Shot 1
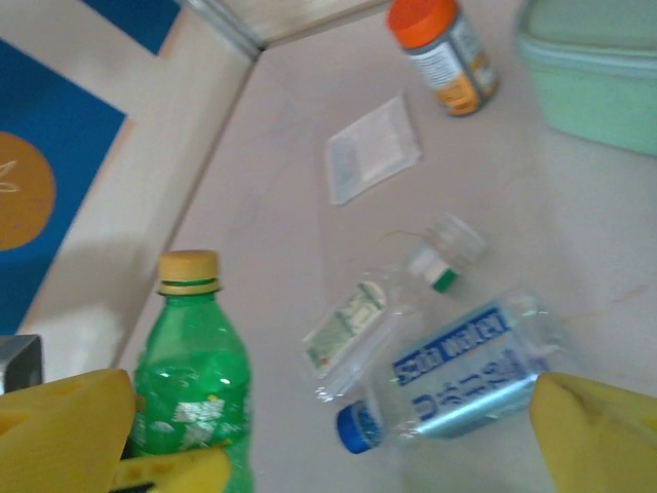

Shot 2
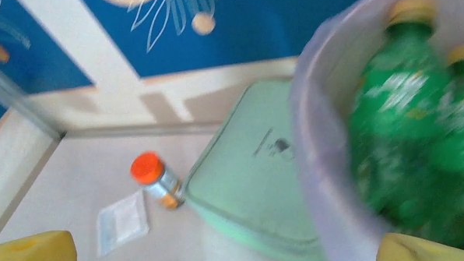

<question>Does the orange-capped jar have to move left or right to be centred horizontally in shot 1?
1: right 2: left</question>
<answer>2</answer>
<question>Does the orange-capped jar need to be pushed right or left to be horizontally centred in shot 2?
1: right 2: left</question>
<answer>1</answer>
